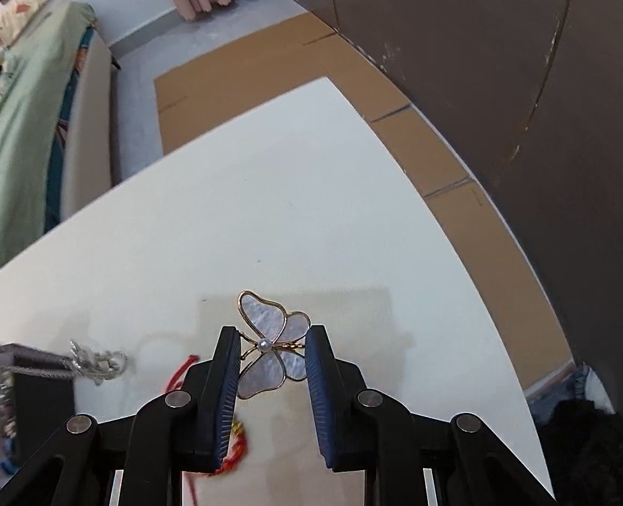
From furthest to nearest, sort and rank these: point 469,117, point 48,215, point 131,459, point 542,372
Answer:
1. point 469,117
2. point 542,372
3. point 48,215
4. point 131,459

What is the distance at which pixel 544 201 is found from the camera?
18.96 inches

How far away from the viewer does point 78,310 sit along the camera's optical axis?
210mm

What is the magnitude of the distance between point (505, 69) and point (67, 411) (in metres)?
0.704

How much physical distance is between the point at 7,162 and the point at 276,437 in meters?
0.598

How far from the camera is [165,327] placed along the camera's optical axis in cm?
19.4

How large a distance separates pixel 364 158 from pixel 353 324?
4.20 inches

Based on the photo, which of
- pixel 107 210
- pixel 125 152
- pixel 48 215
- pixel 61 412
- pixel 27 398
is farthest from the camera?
pixel 125 152

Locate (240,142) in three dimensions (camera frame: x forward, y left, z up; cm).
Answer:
(23.7, 5.2, 8.5)

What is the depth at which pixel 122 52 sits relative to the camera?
1226mm

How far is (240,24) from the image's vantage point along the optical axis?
112.7 centimetres

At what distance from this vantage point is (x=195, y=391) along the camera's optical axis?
81mm

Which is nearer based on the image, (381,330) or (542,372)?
(381,330)

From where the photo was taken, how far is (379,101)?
2.665 feet

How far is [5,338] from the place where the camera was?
8.37 inches

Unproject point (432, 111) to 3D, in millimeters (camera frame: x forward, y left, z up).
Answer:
(727, -308, 345)

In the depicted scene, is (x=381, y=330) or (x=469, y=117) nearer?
(x=381, y=330)

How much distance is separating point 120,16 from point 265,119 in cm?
156.0

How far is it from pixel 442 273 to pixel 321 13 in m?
1.195

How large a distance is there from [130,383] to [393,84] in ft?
3.057

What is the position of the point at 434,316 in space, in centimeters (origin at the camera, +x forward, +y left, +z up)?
(16.6, -6.6, -3.3)

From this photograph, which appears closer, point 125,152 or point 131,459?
point 131,459

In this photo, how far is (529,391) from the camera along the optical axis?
0.501m
